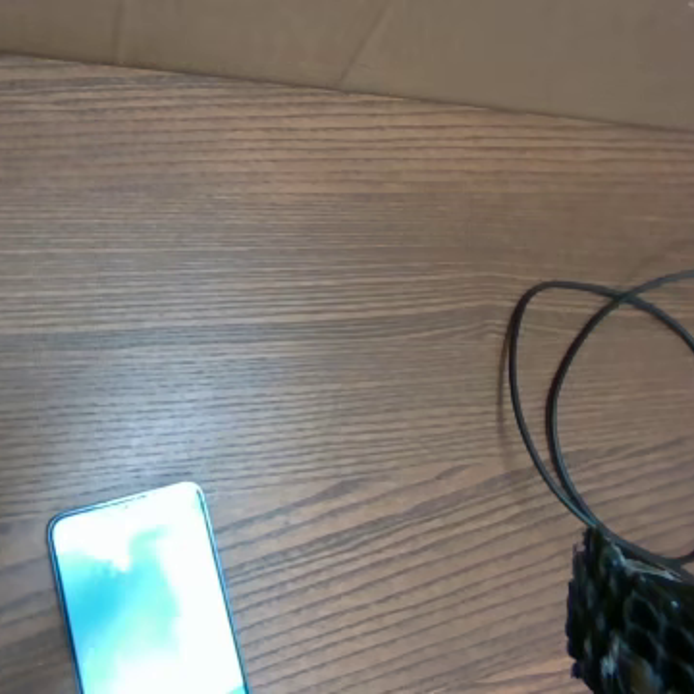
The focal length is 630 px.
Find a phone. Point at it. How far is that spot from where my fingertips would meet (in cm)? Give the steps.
Where the fingertips would meet: at (274, 569), depth: about 9.5 cm
Phone: at (135, 561), depth: about 30.0 cm
Forward = object depth - fingertip depth = 30.0 - 9.5 = 20.5 cm
Right of the fingertips: about -6.9 cm
Down from the fingertips: about 6.9 cm
Straight-line distance = sqrt(forward^2 + right^2 + down^2) = sqrt(20.5^2 + (-6.9)^2 + 6.9^2) = 22.7 cm
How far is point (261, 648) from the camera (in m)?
0.318
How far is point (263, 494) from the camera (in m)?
0.338
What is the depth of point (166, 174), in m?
0.366
